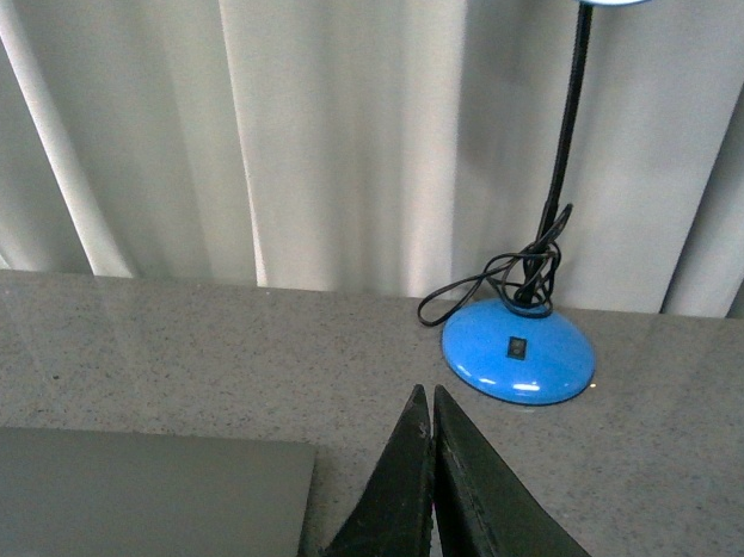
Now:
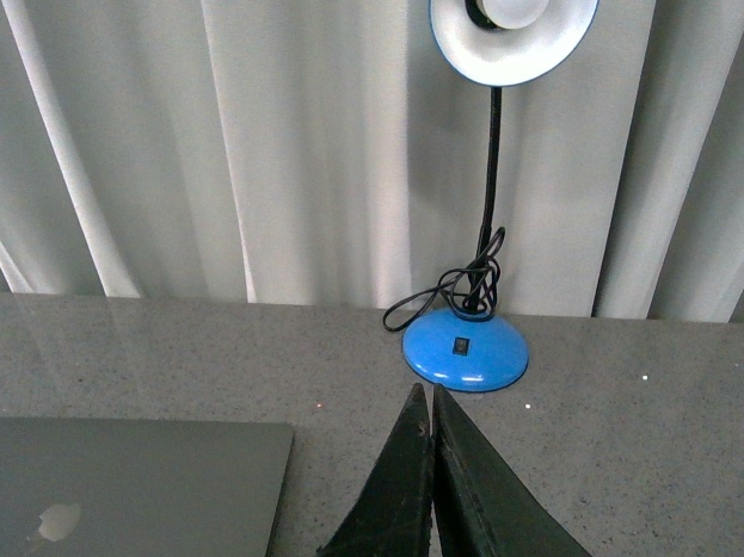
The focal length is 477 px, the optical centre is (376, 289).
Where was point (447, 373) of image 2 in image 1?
[495, 380]
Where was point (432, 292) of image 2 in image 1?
[477, 280]
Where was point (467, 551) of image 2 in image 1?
on the gripper
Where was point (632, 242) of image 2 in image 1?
[723, 226]
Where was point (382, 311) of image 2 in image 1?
[416, 301]
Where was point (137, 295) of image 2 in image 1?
[129, 274]
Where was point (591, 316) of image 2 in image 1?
[660, 313]
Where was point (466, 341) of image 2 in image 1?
[523, 342]
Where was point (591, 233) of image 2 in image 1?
[675, 213]
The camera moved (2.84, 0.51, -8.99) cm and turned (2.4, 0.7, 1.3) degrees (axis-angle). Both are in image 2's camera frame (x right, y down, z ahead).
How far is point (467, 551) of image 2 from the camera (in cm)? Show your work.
In image 1: it moves with the camera, so can't triangulate
Estimated depth ~ 7.0 cm
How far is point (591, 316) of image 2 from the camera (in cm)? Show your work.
In image 1: (660, 313)
Lens distortion: small
Corrected for the turn = (660, 313) rotated by (-2.4, -0.7, -1.3) degrees = (654, 326)
Disparity in x = 654 - 591 = 63 px
Pixels from centre = 654 - 376 = 278 px
Depth = (focal length * move right - pixels from centre * move ahead) / disparity = (477 * 2.84 - 278 * (-8.99)) / 63 = (1354.68 - (-2499.22)) / 63 = 3853.9 / 63 = 61.2 cm
